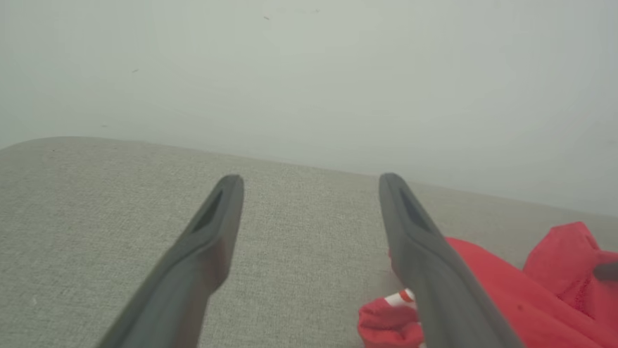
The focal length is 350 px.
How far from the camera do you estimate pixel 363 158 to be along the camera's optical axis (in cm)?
62.6

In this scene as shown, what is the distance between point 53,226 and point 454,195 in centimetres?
43.4

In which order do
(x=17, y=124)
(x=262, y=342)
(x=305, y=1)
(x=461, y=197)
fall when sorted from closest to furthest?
(x=262, y=342)
(x=461, y=197)
(x=305, y=1)
(x=17, y=124)

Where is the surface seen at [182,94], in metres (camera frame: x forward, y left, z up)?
(0.582, 0.212, 0.133)

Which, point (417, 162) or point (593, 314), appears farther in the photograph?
point (417, 162)

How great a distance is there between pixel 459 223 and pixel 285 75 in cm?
34.8

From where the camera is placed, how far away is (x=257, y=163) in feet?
1.46

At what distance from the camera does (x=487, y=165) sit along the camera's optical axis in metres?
0.62

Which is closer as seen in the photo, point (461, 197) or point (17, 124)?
point (461, 197)

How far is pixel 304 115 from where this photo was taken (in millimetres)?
591

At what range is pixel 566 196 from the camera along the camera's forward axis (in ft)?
2.14

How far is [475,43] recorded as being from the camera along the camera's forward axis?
0.52 m

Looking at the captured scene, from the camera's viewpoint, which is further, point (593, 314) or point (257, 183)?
point (257, 183)

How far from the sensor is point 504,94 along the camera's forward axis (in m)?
0.56

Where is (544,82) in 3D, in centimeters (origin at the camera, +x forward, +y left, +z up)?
(54.8, -39.2, 15.2)

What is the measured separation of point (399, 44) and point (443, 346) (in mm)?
535

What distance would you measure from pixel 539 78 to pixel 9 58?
880 mm

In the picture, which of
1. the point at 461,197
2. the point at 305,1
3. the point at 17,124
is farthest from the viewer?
the point at 17,124

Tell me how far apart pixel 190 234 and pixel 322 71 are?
50.8 centimetres

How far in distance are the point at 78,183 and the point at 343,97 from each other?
0.39 m

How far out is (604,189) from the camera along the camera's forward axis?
0.64 m

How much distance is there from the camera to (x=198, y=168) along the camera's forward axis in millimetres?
418

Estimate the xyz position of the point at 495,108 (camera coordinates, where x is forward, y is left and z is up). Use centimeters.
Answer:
(57.3, -31.8, 11.2)
